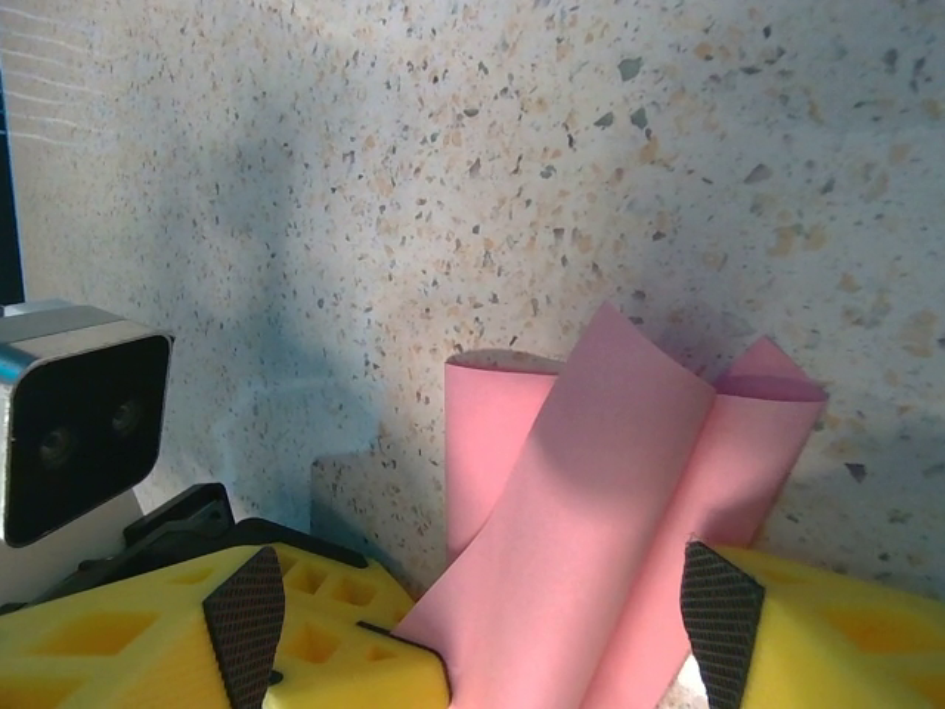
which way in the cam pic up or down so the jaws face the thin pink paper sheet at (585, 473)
Up in the wrist-cam view.
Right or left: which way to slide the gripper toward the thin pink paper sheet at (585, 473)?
Should be right.
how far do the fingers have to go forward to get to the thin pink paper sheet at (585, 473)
I'd say 0.4 in.
